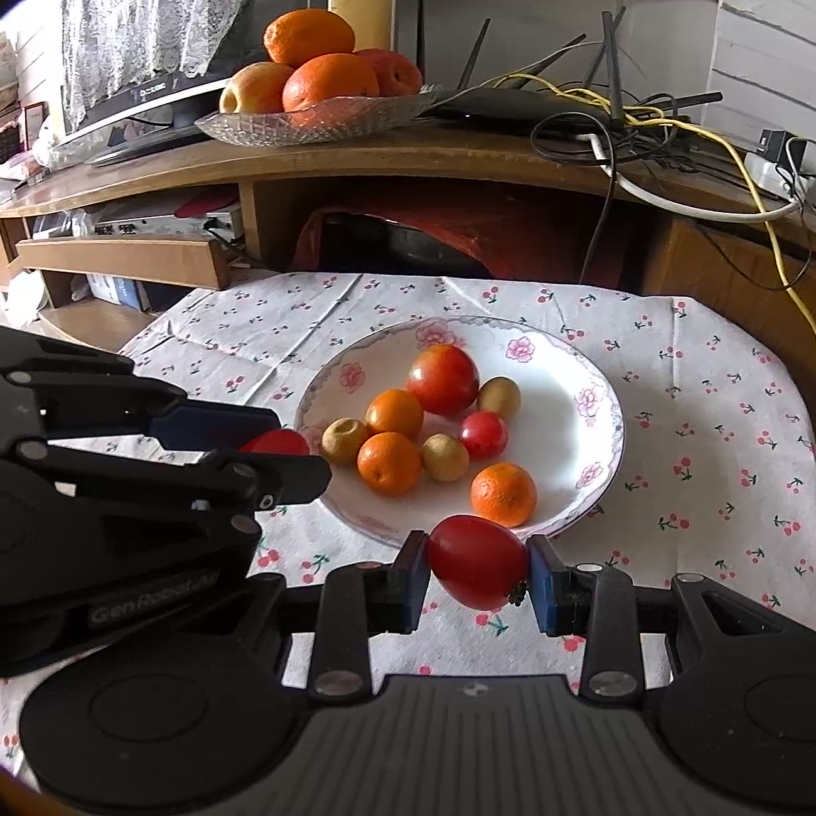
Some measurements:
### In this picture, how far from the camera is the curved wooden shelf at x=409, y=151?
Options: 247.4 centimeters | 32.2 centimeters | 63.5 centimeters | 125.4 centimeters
32.2 centimeters

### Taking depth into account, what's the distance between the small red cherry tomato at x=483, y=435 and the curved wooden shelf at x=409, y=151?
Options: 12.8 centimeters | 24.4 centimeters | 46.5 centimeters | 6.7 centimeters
24.4 centimeters

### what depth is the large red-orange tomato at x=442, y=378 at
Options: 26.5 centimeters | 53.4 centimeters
26.5 centimeters

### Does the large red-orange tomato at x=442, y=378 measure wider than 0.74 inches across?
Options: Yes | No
Yes

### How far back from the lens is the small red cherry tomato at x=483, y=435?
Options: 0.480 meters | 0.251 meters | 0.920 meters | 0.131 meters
0.251 meters

